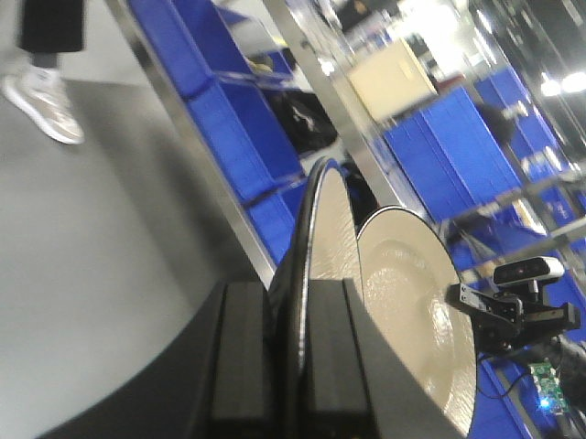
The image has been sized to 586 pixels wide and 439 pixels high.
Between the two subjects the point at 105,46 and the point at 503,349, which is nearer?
the point at 503,349

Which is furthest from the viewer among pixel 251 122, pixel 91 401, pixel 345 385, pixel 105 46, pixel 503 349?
pixel 105 46

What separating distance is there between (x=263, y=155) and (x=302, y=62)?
1.717 ft

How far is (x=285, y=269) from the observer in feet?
0.395

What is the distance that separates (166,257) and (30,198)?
49.9 cm

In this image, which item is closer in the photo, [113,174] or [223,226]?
[113,174]

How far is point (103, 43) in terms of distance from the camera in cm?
200.1

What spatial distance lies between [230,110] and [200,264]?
657 mm

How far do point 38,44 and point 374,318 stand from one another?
1.425m

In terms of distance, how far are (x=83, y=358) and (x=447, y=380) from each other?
1.093 m

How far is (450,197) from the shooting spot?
5.242 ft

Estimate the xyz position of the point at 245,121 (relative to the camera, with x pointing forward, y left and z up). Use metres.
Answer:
(1.762, 0.148, 0.312)

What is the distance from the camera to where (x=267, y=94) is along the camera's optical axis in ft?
6.016

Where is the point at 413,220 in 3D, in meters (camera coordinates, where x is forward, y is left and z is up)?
(0.416, -0.119, -0.018)

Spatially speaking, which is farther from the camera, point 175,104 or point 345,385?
point 175,104

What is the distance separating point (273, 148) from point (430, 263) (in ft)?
4.420

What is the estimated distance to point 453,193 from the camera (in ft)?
5.226

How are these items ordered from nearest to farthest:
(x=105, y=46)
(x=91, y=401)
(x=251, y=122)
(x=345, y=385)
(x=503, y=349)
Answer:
1. (x=345, y=385)
2. (x=503, y=349)
3. (x=91, y=401)
4. (x=251, y=122)
5. (x=105, y=46)

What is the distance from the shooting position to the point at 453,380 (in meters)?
0.423

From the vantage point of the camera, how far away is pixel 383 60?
1.599m

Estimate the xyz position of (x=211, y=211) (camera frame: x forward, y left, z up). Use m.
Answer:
(2.040, 0.325, -0.050)

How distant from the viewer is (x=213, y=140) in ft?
4.978

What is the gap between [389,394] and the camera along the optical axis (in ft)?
0.248
